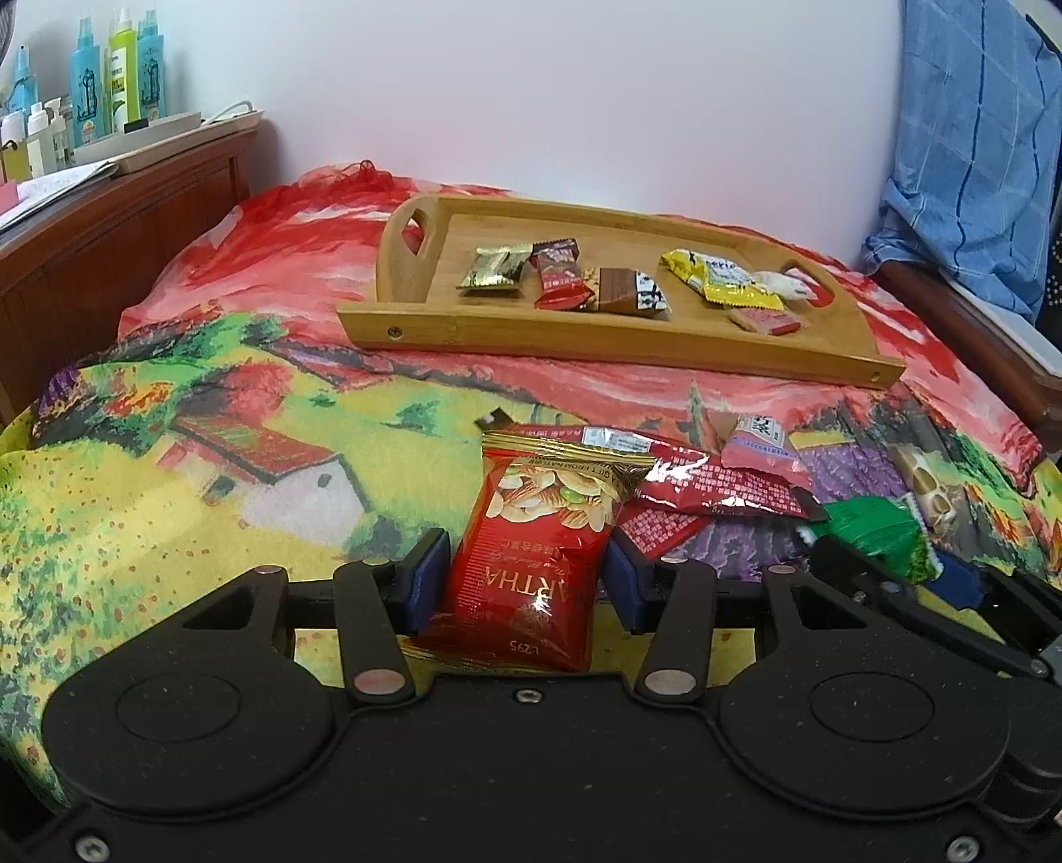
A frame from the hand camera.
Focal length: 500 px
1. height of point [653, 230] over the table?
Its height is 0.0 centimetres.
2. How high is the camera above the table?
It's 15.6 centimetres up.
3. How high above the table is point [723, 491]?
It's 1.7 centimetres up.
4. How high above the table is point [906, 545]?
Its height is 2.4 centimetres.
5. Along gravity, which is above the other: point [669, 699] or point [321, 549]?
It's point [669, 699].
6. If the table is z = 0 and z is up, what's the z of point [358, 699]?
It's 9.0 centimetres up.
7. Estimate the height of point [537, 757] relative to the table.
Its height is 9.5 centimetres.
